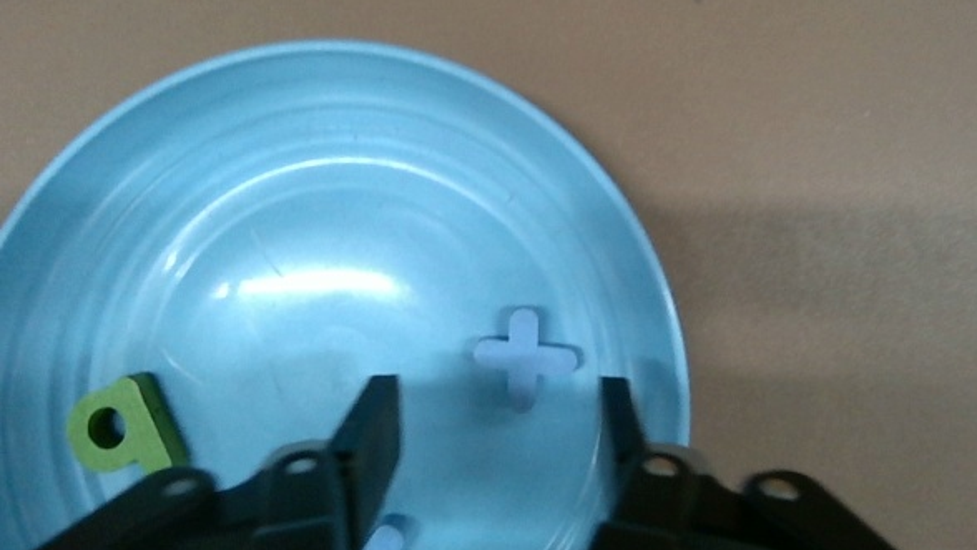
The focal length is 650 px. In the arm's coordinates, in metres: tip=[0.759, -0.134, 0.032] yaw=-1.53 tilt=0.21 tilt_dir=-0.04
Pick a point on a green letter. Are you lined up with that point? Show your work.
Green letter: pixel (125, 426)
Where the gripper would land: (501, 409)
Offset right in the image ≈ -0.113 m
Offset up in the image ≈ -0.003 m
Image right, in the arm's axes = (cos(yaw), sin(yaw)) = (cos(-1.53), sin(-1.53)) = (0.041, -0.999)
Image up, in the arm's axes = (-sin(yaw), cos(yaw)) = (0.999, 0.041)
Move = offset right * image right + offset up * image up = -0.113 * (0.041, -0.999) + (-0.003) * (0.999, 0.041) = (-0.008, 0.113) m
New position = tip + move = (0.759, -0.134) + (-0.008, 0.113) = (0.751, -0.021) m
Length of the move = sqrt((-0.008)^2 + 0.113^2) = 0.113 m
Lined up (within 0.02 m)? 0.113 >= 0.02, so no
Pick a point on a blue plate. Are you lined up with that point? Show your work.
Blue plate: pixel (333, 201)
Where the gripper would land: (501, 409)
Offset right in the image ≈ -0.050 m
Offset up in the image ≈ 0.063 m
Image right, in the arm's axes = (cos(yaw), sin(yaw)) = (cos(-1.53), sin(-1.53)) = (0.041, -0.999)
Image up, in the arm's axes = (-sin(yaw), cos(yaw)) = (0.999, 0.041)
Move = offset right * image right + offset up * image up = -0.050 * (0.041, -0.999) + 0.063 * (0.999, 0.041) = (0.061, 0.053) m
New position = tip + move = (0.759, -0.134) + (0.061, 0.053) = (0.820, -0.081) m
Length of the move = sqrt(0.061^2 + 0.053^2) = 0.081 m
Lined up (within 0.02 m)? 0.081 >= 0.02, so no
